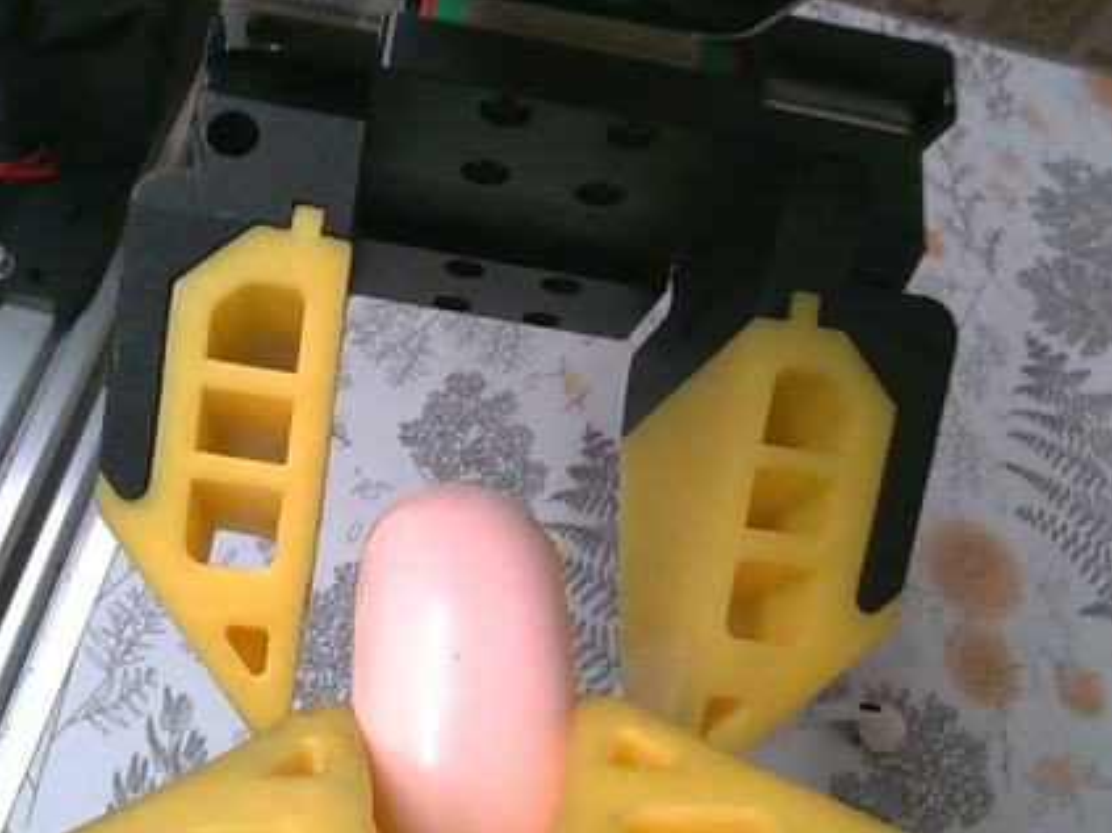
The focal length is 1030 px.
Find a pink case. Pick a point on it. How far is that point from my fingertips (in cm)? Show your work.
Where the fingertips would meet: pixel (459, 763), depth ≈ 9.3 cm
Pink case: pixel (453, 624), depth ≈ 8.7 cm
Forward = object depth - fingertip depth = 8.7 - 9.3 = -0.6 cm
Right of the fingertips ≈ -0.1 cm
Down from the fingertips ≈ -1.4 cm
Distance = √(forward² + right² + down²) = √((-0.6)² + (-0.1)² + (-1.4)²) = 1.5 cm
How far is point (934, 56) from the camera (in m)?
0.133
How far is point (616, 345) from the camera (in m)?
0.438
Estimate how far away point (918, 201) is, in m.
0.132
